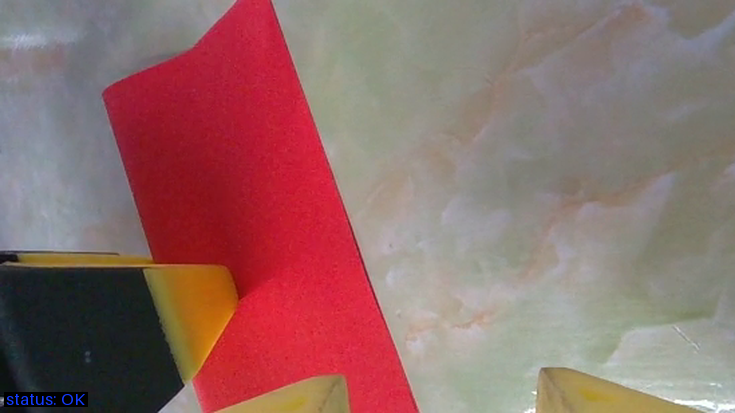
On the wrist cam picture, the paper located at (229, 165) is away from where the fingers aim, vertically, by 0.2 cm up.
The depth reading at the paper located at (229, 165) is 18.7 cm.
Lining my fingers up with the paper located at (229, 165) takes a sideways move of 7.5 cm left.
